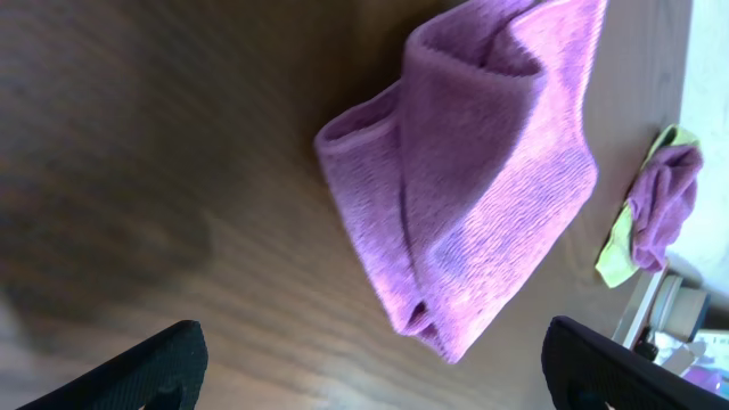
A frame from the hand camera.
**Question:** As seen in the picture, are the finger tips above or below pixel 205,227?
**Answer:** The finger tips appear below pixel 205,227 in the picture.

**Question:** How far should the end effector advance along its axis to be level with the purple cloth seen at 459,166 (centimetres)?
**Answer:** 4.5 cm in the pointing direction.

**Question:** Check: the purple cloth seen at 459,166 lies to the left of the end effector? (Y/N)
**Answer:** N

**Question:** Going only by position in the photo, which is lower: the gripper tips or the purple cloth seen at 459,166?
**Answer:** The gripper tips are lower in the photo.

